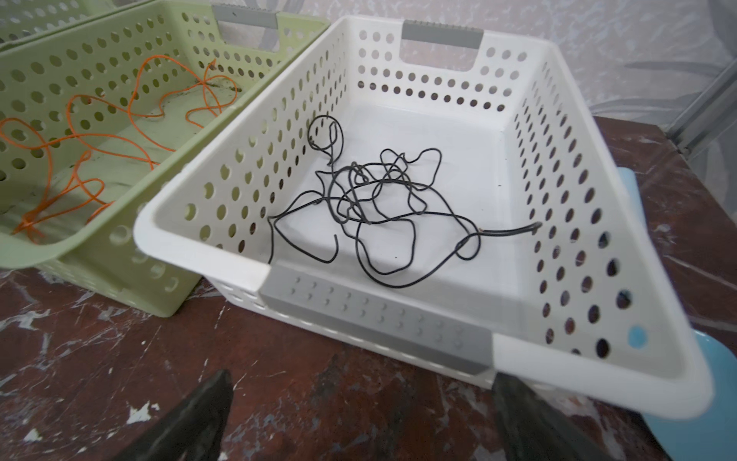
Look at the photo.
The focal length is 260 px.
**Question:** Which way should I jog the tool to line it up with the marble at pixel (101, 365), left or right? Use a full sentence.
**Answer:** Relative to the gripper, the marble at pixel (101, 365) is on the left.

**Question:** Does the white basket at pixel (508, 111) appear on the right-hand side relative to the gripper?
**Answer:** Yes.

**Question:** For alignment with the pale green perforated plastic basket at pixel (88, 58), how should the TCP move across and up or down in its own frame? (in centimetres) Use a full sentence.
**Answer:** In the gripper's frame, pointing the fingers straight at the pale green perforated plastic basket at pixel (88, 58) calls for a shift of 25.1 cm to the left and 11.5 cm up.

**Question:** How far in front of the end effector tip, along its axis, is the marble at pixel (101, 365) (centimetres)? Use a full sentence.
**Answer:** Ignoring sideways offset, the marble at pixel (101, 365) is ahead of the fingertips along the approach axis by 4.2 cm.

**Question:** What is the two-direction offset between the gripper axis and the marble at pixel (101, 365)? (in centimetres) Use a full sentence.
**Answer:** The alignment correction needed for the marble at pixel (101, 365) in the gripper frame is 14.9 cm to the left and 4.6 cm down.

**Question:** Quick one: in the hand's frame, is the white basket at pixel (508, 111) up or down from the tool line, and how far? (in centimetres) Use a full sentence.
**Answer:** The gripper's vertical error to the white basket at pixel (508, 111), expressed in its own frame, is 7.1 cm up.

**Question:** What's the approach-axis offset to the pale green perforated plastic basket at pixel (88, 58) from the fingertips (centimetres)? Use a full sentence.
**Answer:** Moving straight along its axis, the tool tip reaches the level of the pale green perforated plastic basket at pixel (88, 58) after 22.8 cm.

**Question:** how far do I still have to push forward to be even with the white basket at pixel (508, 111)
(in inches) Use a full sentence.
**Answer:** To be level with the white basket at pixel (508, 111), the gripper must still advance 9.7 in.

